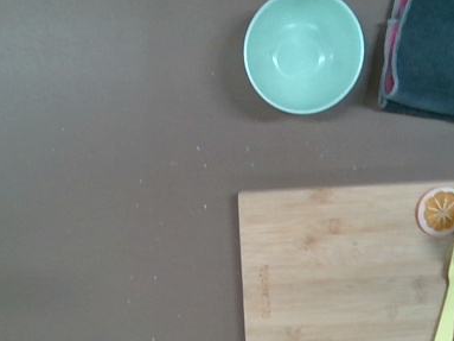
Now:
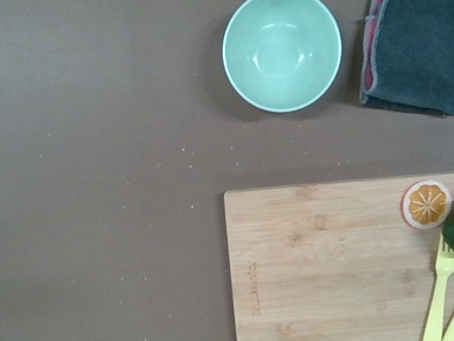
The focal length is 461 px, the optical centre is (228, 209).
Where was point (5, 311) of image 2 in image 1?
[11, 307]
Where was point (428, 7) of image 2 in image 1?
[451, 13]
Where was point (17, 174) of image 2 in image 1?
[28, 168]
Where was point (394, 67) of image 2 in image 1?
[415, 71]
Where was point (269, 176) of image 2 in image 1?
[284, 178]
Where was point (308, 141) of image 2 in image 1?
[325, 144]
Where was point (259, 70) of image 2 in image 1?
[278, 71]
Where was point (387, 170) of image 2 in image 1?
[402, 175]
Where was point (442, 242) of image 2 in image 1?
out of view
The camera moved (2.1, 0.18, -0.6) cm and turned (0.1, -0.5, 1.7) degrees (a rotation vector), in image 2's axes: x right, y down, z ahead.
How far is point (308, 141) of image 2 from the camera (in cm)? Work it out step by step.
In image 1: (325, 144)
Lens distortion: small
Without the rotation = (325, 144) rotated by (-0.1, 0.5, -1.7) degrees = (327, 142)
Disparity in x = 327 − 308 = 19 px
Pixels from centre = 327 − 228 = 99 px
Depth = (focal length × move right − pixels from centre × move ahead) ÷ disparity = (461 × 2.1 − 99 × (-0.6)) ÷ 19 = (968.1 − (-59.4)) ÷ 19 = 1027.5 ÷ 19 = 54.1 cm
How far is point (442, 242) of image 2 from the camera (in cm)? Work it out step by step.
In image 1: out of view, so can't triangulate
Estimated depth ≈ 53.2 cm
